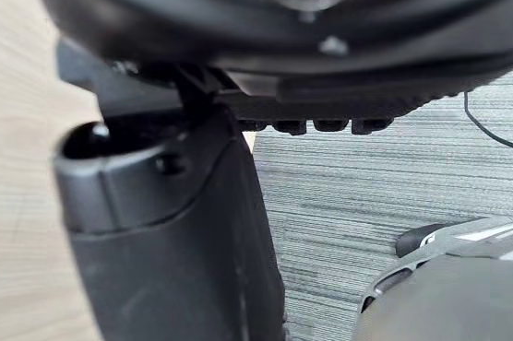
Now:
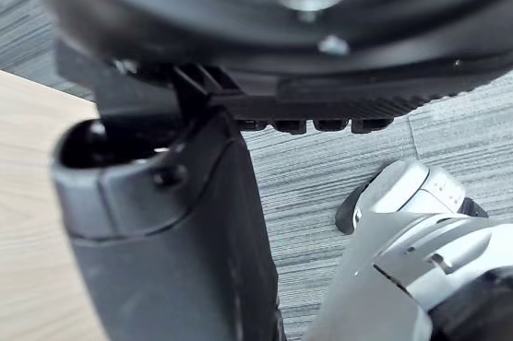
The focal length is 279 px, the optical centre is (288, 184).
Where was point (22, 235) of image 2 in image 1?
hidden
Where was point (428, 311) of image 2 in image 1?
moved
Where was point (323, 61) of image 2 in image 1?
on the gripper
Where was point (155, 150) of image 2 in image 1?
moved
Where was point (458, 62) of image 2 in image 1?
on the gripper
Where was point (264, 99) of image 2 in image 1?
on the gripper
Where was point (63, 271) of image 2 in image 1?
hidden
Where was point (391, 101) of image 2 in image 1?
on the gripper
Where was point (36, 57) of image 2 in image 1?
out of view
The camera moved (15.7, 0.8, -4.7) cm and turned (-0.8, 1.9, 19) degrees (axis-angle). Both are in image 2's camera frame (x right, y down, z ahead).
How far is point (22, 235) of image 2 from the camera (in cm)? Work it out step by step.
Match in image 1: hidden, so can't triangulate
Estimated depth ~ 39.5 cm
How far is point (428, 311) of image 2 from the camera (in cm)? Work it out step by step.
Match in image 1: it moved, so can't triangulate
Estimated depth ~ 5.4 cm
